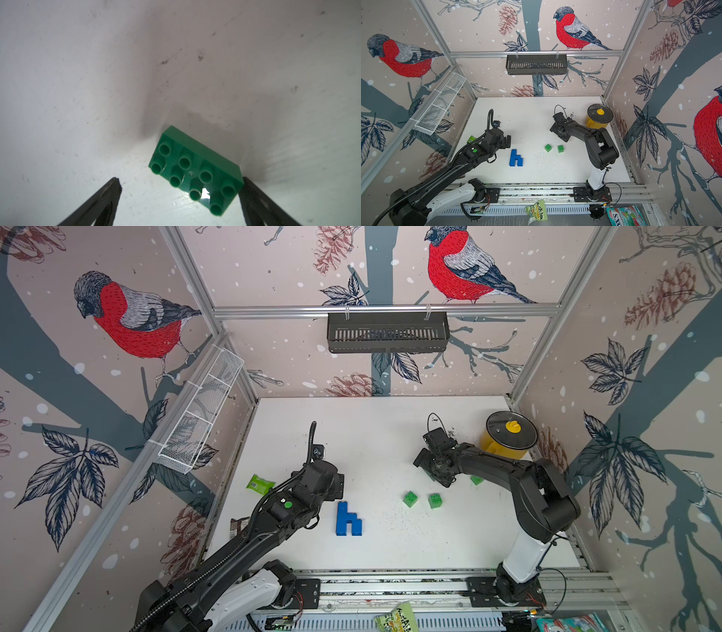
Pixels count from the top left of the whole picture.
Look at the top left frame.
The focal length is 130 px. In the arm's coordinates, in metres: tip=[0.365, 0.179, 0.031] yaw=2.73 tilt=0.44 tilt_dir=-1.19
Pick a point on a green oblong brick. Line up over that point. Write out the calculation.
Green oblong brick: at (195, 174)
Going straight down, the gripper lands at: (180, 183)
Offset right in the image ≈ 0.011 m
Offset up in the image ≈ 0.008 m
Image right, in the arm's axes = (cos(yaw), sin(yaw)) = (cos(2.73), sin(2.73)) = (-0.916, 0.400)
Image up, in the arm's axes = (-sin(yaw), cos(yaw)) = (-0.400, -0.916)
Move = offset right · image right + offset up · image up = 0.011 · (-0.916, 0.400) + 0.008 · (-0.400, -0.916) = (-0.013, -0.003) m
New position = tip + move = (0.365, 0.179) + (-0.013, -0.003) = (0.352, 0.176) m
Distance to move = √((-0.013)² + (-0.003)²) = 0.013 m
Lined up to begin with (within 0.02 m)? 0.013 < 0.02, so yes
